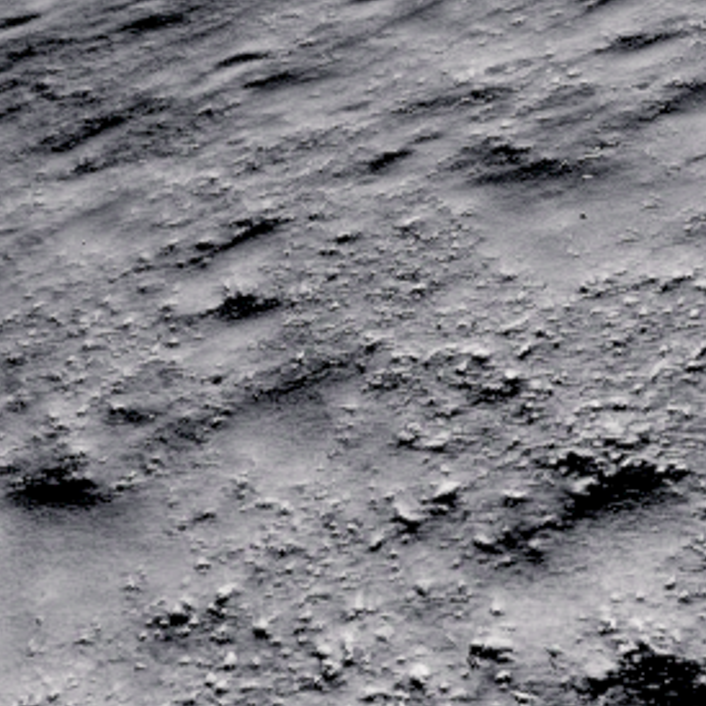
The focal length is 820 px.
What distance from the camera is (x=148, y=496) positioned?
514cm

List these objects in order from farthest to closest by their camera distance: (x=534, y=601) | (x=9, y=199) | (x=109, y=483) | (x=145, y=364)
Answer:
(x=9, y=199) → (x=145, y=364) → (x=109, y=483) → (x=534, y=601)

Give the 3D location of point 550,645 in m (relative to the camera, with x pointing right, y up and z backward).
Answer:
(0.86, -1.29, -3.53)

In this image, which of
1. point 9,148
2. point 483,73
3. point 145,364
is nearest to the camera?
point 145,364

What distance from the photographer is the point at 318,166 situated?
25.0 ft

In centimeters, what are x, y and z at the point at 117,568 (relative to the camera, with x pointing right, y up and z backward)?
(-139, -128, -477)

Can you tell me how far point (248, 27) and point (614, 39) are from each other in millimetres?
5329

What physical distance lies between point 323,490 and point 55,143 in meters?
7.42

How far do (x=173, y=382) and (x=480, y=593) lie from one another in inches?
116

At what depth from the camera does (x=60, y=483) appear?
5.52 metres

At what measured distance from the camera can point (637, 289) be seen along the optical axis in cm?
506

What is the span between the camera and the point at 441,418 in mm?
4802

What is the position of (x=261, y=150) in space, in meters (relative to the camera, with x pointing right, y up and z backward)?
(-0.90, 1.95, -8.26)

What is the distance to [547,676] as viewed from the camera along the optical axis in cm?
347

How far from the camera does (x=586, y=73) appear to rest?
23.7ft

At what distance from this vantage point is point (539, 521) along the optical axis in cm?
406

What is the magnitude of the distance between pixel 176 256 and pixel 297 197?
1176 millimetres

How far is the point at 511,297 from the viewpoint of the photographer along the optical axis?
5.40m

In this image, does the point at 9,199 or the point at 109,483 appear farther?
the point at 9,199

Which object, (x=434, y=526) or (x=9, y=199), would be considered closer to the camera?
(x=434, y=526)

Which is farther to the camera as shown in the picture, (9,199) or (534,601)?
(9,199)

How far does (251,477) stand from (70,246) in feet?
13.8

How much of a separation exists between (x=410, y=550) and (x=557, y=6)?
632 cm
